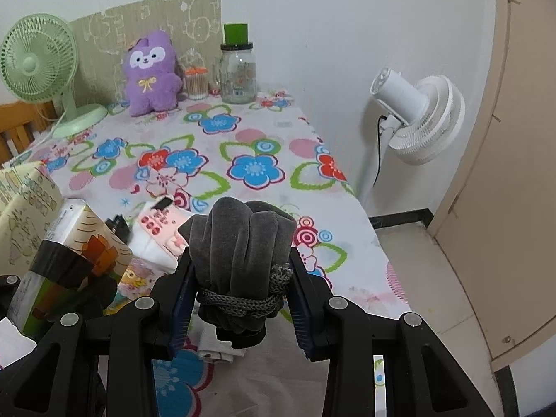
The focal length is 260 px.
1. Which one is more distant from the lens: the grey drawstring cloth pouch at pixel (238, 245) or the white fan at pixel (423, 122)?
The white fan
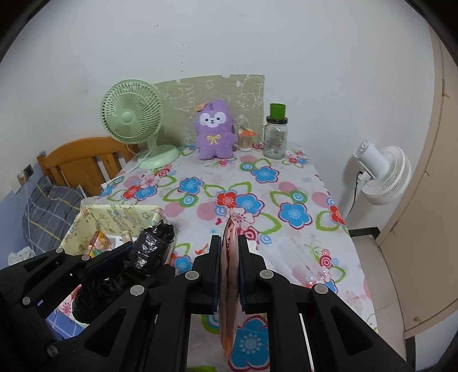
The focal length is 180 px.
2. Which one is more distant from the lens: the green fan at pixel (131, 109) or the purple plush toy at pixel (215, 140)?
The purple plush toy
